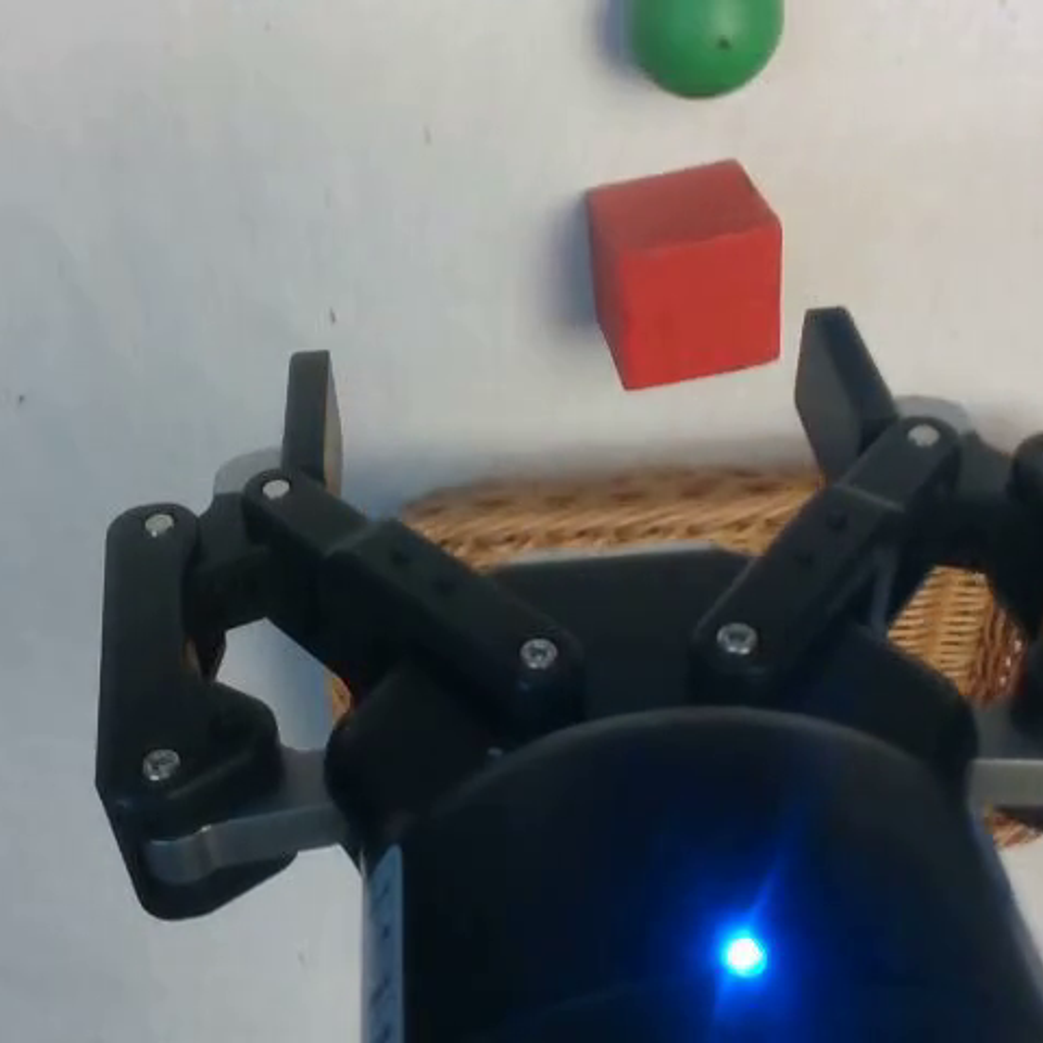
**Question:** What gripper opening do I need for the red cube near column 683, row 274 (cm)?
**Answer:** 6.2 cm

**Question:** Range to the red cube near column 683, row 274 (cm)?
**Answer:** 39.8 cm

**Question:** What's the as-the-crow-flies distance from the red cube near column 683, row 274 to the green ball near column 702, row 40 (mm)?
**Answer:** 66 mm

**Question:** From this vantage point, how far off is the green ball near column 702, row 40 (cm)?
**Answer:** 36.4 cm

